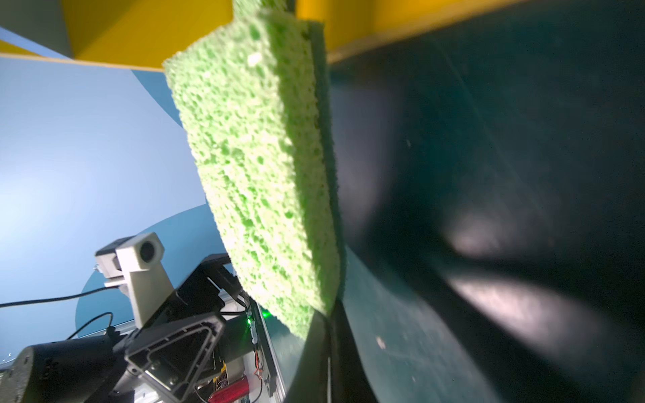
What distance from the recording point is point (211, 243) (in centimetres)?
68.0

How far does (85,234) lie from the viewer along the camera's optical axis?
51.9 centimetres

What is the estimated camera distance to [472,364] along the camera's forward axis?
79mm

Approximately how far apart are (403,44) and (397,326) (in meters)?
0.118

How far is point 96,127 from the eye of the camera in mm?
448

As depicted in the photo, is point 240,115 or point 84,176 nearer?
point 240,115

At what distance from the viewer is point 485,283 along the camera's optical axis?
7.2cm

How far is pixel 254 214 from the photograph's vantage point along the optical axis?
88 millimetres

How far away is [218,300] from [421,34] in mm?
340

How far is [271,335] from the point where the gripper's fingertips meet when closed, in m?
0.316

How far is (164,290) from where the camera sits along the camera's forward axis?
0.840 ft

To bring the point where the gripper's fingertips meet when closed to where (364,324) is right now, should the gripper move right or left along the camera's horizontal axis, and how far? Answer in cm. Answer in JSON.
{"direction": "right", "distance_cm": 2.5}

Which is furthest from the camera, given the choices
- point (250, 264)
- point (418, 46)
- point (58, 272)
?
point (58, 272)

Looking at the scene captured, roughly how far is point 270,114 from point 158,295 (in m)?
0.282

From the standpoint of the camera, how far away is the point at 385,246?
110mm

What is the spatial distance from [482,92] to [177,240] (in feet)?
2.430

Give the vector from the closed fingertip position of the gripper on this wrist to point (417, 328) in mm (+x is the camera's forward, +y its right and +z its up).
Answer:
(5, 42, -8)

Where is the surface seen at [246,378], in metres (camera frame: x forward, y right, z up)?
(0.726, -0.249, -0.579)

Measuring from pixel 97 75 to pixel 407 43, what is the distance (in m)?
0.576

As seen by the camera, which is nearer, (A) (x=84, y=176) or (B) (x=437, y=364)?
(B) (x=437, y=364)

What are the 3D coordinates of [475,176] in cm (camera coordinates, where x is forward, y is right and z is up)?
(7.2, 4.8, 0.3)

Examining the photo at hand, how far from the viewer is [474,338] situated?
0.255 feet

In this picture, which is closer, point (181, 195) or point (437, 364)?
point (437, 364)

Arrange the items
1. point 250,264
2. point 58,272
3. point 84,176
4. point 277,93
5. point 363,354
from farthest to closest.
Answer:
point 58,272 > point 84,176 > point 363,354 > point 250,264 > point 277,93

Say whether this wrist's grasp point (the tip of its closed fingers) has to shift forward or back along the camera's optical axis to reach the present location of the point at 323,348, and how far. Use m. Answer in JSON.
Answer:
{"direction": "back", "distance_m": 0.026}

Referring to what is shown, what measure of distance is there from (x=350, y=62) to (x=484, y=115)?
72mm

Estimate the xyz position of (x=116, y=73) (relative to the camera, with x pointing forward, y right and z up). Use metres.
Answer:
(0.426, -0.394, 0.199)
